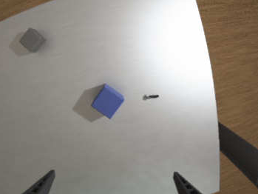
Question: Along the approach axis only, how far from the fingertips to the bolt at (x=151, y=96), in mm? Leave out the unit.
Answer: 248

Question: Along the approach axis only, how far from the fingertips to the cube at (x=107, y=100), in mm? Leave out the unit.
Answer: 212

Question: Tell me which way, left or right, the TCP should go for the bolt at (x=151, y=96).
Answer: right

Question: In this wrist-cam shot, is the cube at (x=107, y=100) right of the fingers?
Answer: no

